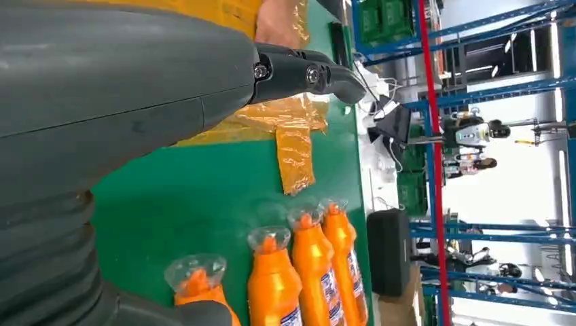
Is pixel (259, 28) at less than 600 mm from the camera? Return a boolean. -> true
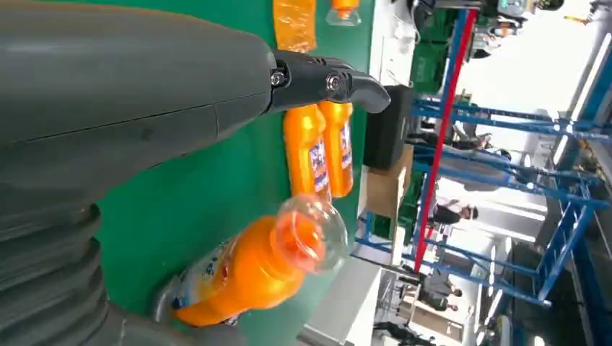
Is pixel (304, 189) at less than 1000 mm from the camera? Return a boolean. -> true
